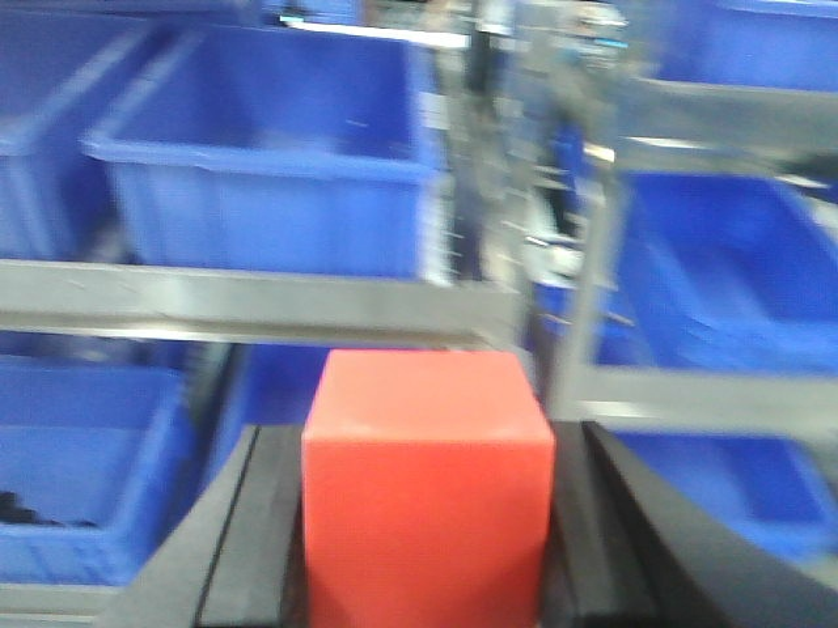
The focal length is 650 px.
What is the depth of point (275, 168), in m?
0.673
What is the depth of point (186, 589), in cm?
7.4
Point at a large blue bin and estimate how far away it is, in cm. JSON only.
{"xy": [66, 64], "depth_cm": 102.8}
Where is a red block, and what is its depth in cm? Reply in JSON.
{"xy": [428, 448], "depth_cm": 8.6}
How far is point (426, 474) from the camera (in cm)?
8.8
